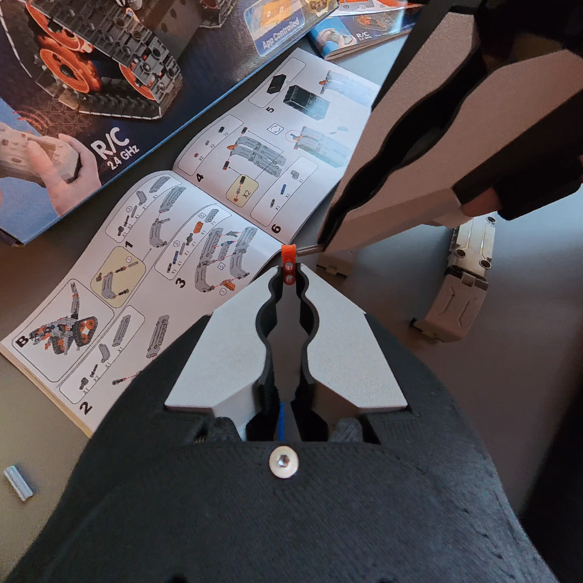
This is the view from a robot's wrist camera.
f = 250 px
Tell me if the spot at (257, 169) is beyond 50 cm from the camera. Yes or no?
no
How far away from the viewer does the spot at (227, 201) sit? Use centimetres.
19.9
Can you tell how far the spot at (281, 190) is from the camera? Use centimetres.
19.5
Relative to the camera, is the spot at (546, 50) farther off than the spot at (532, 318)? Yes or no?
no
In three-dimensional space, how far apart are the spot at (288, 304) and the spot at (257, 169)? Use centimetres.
11.4
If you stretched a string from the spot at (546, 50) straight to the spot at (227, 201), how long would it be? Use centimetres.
18.2
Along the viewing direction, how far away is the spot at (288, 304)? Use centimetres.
18.0
